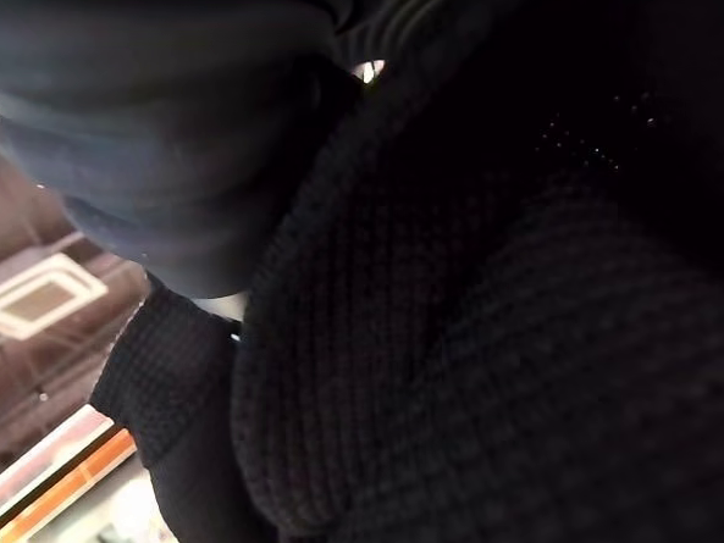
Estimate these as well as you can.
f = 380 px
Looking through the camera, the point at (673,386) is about 3.1 centimeters away.
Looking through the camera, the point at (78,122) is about 4.9 centimeters away.
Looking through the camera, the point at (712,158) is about 4.9 centimeters away.
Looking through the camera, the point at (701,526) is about 3.1 centimeters away.
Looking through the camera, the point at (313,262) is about 5.0 centimeters away.
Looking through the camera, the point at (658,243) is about 4.5 centimeters away.
